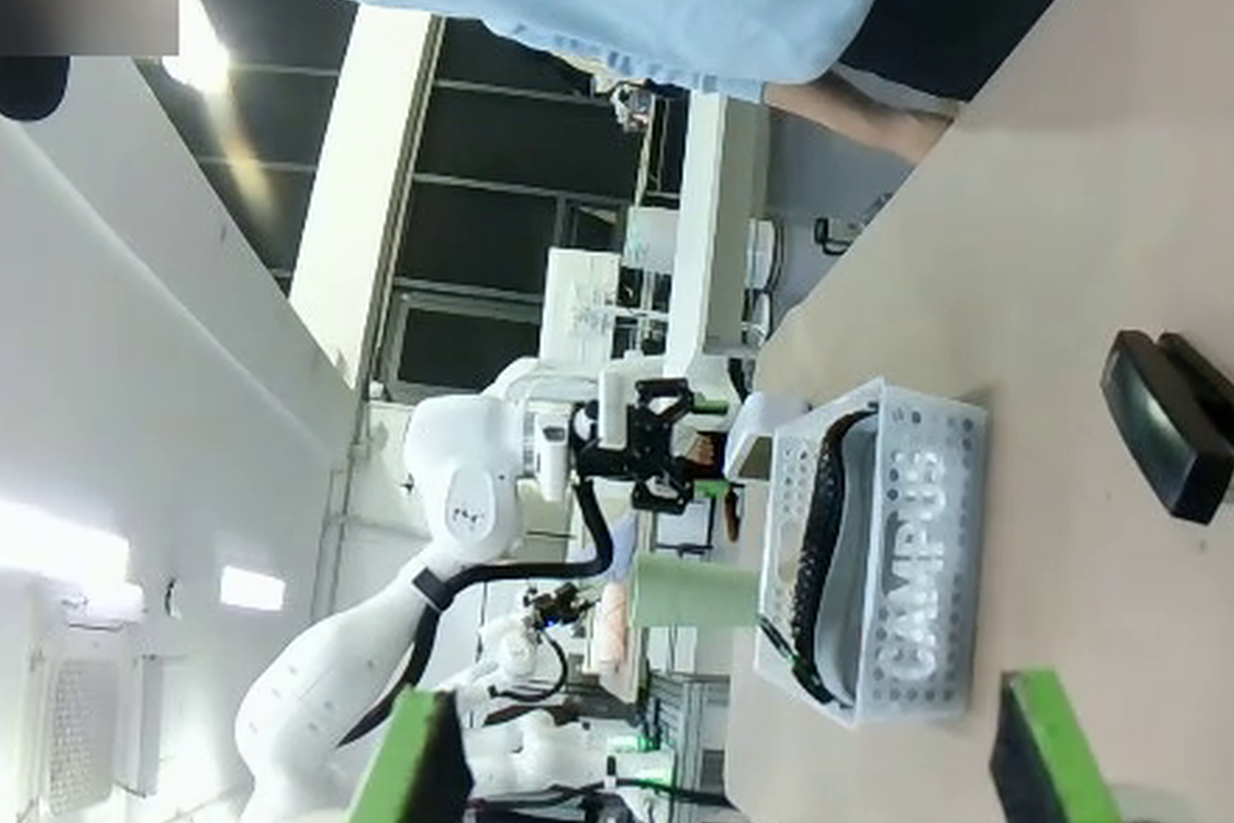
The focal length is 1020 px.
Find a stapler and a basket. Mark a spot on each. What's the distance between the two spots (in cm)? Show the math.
Stapler: at (1207, 432), depth ≈ 32.3 cm
Basket: at (927, 664), depth ≈ 59.0 cm
Gap in the image plane ≈ 15.5 cm
Depth gap = 59.0 - 32.3 = 26.7 cm
Distance = sqrt(gap in the image plane^2 + depth gap^2) = sqrt(15.5^2 + 26.7^2) = 30.9 cm
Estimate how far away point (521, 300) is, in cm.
592.1
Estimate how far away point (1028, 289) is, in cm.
57.4
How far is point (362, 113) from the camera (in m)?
5.944
